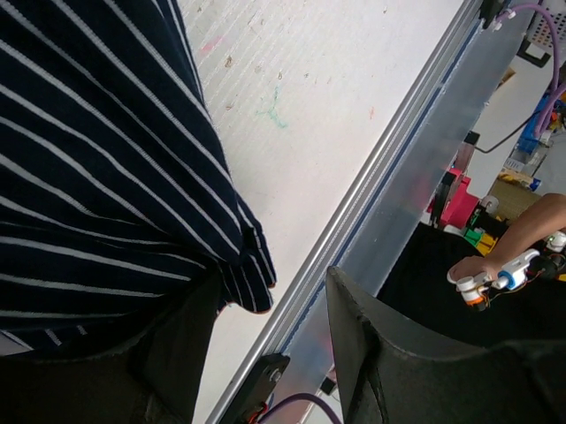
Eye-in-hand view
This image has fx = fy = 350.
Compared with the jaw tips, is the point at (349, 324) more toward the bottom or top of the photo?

Bottom

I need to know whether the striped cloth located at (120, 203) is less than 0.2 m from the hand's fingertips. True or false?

True

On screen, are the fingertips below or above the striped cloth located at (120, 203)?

Below

